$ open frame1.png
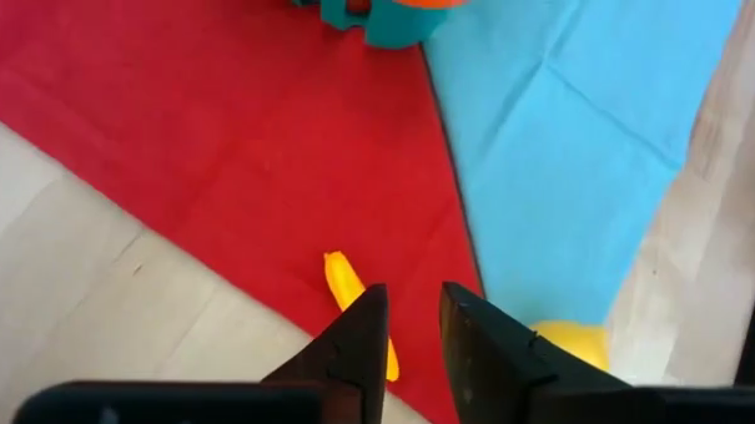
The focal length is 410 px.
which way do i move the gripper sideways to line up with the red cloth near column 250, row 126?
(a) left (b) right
a
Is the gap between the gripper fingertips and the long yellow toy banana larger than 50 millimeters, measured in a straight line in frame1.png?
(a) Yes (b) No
a
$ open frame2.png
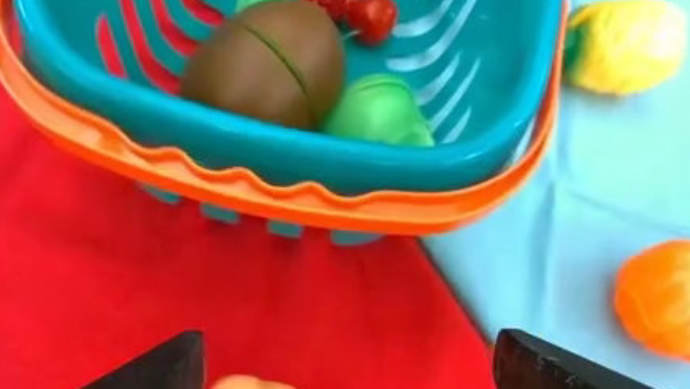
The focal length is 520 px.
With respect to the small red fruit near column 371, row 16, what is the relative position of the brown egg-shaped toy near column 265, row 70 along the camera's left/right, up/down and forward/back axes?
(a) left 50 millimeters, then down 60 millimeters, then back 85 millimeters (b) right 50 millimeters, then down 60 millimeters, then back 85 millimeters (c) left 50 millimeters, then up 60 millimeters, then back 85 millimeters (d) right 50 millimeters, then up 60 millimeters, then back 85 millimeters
a
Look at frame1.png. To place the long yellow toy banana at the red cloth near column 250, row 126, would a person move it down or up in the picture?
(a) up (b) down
a
